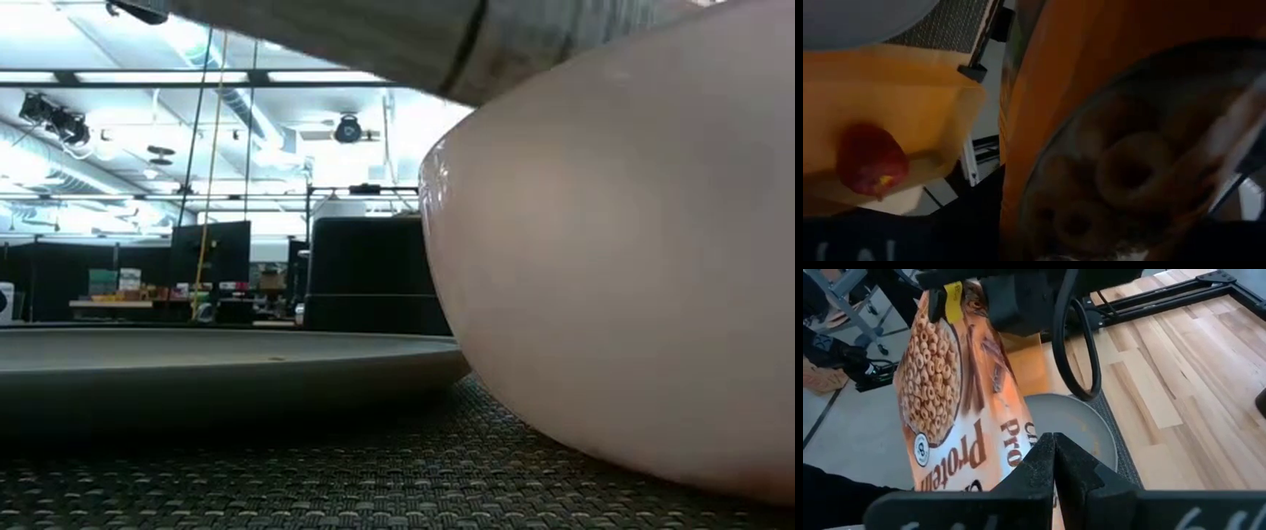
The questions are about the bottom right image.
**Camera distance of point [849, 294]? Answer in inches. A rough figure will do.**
approx. 91 inches

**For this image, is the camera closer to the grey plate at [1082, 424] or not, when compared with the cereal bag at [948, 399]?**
no

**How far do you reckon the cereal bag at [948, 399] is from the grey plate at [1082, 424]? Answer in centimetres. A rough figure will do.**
approx. 28 centimetres

